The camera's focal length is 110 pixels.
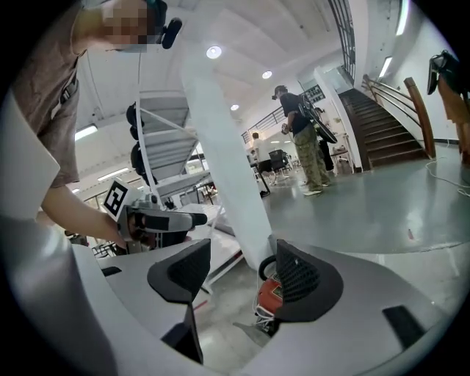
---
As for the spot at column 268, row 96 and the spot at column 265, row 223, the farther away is the spot at column 268, row 96.
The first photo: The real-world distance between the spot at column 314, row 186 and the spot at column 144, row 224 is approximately 179 centimeters.
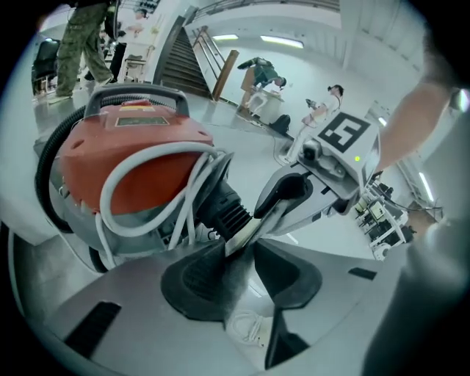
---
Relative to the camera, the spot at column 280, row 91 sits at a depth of 231 centimeters.
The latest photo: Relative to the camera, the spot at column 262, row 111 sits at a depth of 245 centimeters.
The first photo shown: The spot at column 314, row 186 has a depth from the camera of 143 centimeters.
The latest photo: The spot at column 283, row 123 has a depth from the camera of 241 centimeters.
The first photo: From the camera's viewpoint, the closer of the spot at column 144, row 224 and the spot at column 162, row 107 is the spot at column 144, row 224.
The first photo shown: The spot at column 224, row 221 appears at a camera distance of 154 centimeters.
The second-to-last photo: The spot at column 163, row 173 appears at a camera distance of 178 centimeters.
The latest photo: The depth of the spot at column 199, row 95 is 197 centimeters.
